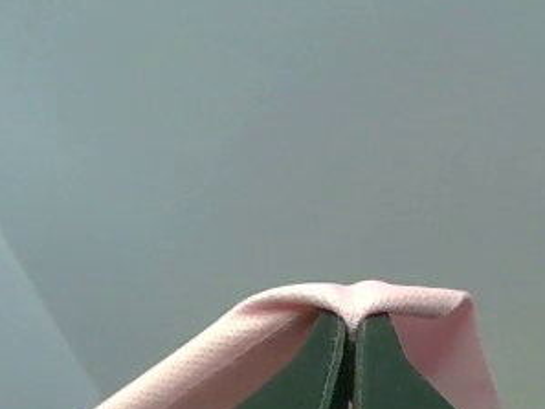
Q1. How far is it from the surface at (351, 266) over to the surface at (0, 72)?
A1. 517 mm

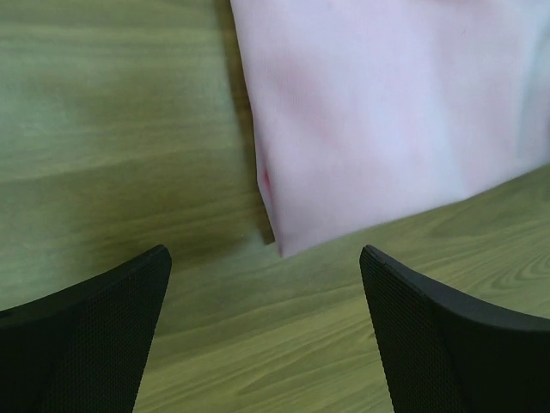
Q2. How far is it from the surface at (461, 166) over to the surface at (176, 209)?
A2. 176 mm

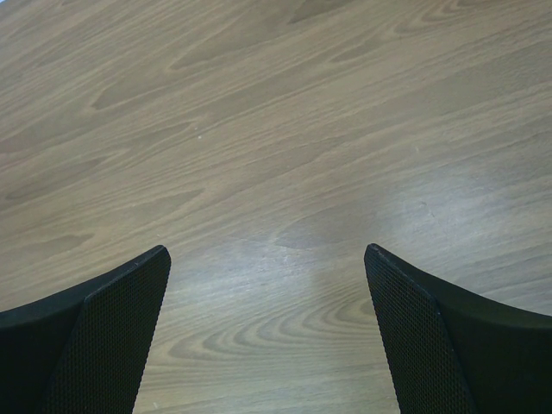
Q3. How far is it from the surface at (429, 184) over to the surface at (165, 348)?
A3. 261 mm

